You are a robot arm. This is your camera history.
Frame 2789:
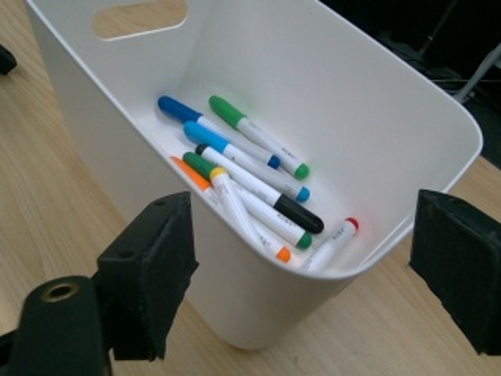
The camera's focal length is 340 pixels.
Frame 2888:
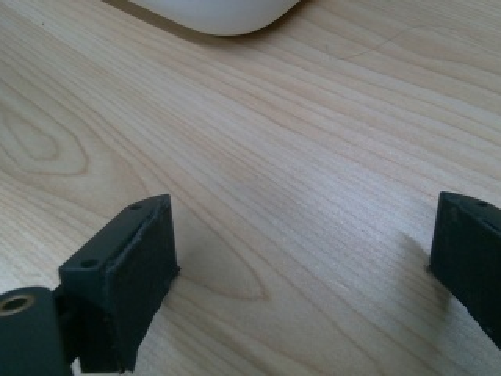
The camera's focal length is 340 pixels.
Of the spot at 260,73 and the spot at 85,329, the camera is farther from the spot at 260,73.
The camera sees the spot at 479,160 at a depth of 115 millimetres.
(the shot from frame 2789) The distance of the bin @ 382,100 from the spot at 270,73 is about 116 millimetres.
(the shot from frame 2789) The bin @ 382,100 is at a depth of 249 millimetres.
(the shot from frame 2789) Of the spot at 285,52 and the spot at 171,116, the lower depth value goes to the spot at 285,52.
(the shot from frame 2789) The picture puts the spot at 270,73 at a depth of 321 millimetres.
